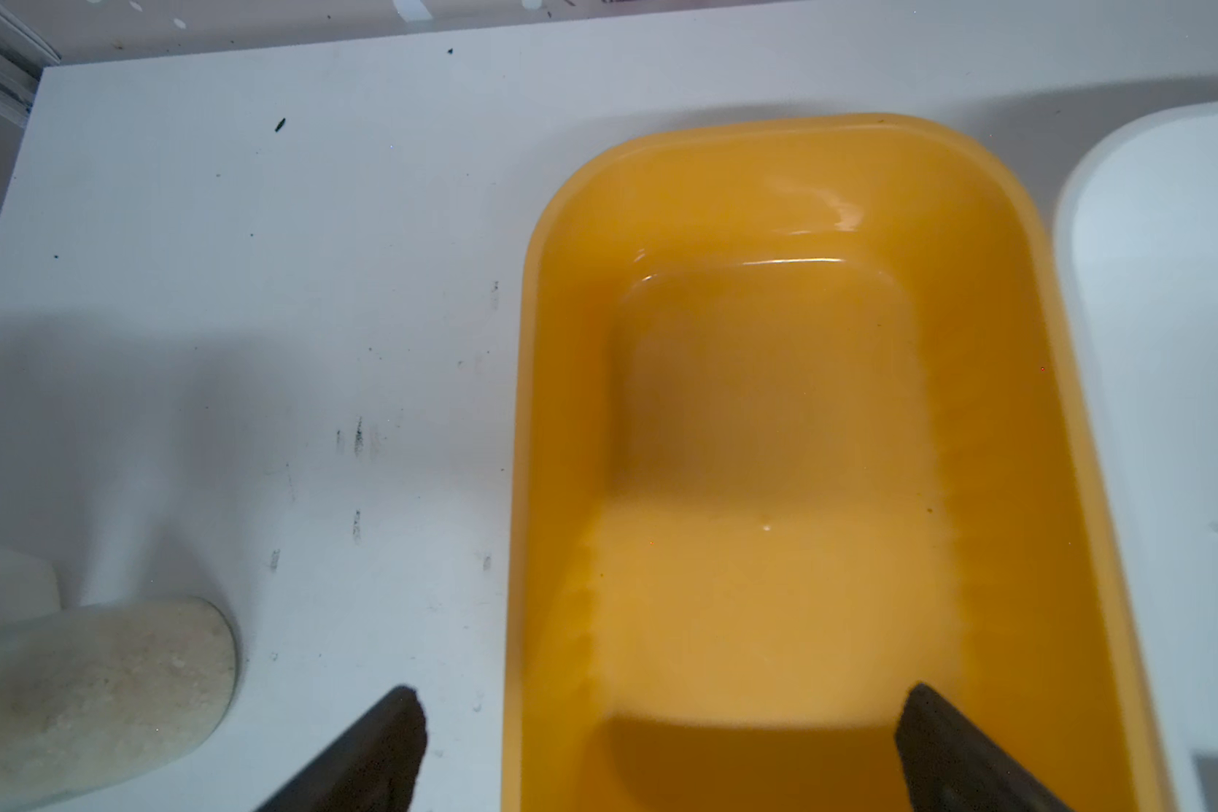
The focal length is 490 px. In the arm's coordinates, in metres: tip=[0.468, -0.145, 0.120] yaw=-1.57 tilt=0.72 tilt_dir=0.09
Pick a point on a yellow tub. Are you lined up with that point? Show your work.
Yellow tub: pixel (793, 454)
Going straight down, the gripper lands at: (672, 633)
Gap right in the image ≈ 0.050 m
Gap up in the image ≈ 0.065 m
Image right, in the arm's axes = (cos(yaw), sin(yaw)) = (cos(-1.57), sin(-1.57)) = (0.001, -1.000)
Image up, in the arm's axes = (-sin(yaw), cos(yaw)) = (1.000, 0.001)
Move = gap right × image right + gap up × image up = 0.050 × (0.001, -1.000) + 0.065 × (1.000, 0.001) = (0.065, -0.050) m
New position = tip + move = (0.468, -0.145) + (0.065, -0.050) = (0.533, -0.195) m
Length of the move = √(0.065² + (-0.050)²) = 0.082 m
Lined up (within 0.02 m)? 0.082 ≥ 0.02, so no
